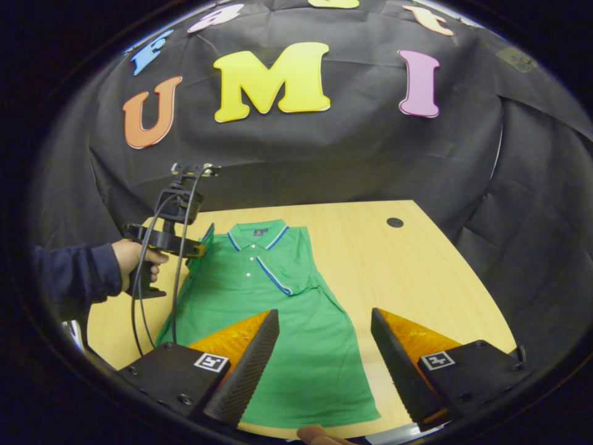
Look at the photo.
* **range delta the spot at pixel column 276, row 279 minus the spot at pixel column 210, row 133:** -11.8 centimeters
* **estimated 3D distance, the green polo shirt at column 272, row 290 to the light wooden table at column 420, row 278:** 33.2 centimeters
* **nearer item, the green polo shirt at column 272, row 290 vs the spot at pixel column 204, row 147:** The green polo shirt at column 272, row 290
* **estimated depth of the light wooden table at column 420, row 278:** 36.8 centimeters
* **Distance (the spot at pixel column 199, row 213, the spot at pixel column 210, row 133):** 35.4 centimeters
